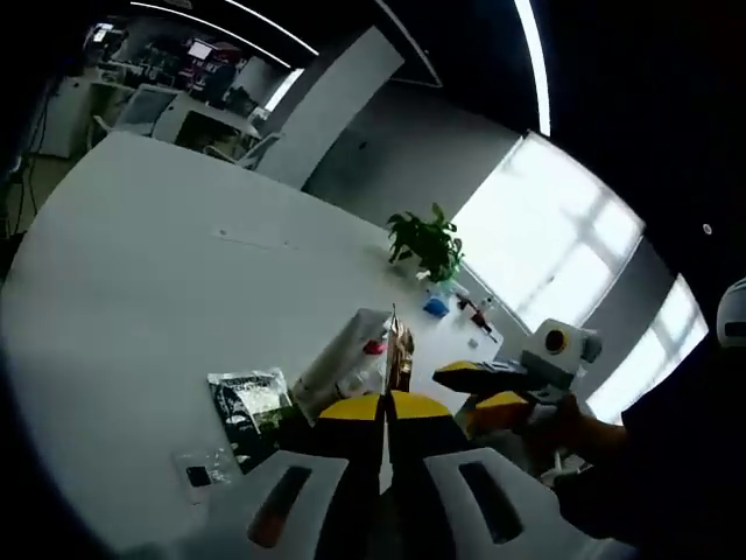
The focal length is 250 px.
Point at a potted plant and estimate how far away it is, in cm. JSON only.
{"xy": [428, 242], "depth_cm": 107.6}
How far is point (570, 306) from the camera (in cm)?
189.8
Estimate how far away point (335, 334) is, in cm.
49.9
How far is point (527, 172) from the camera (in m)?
2.203
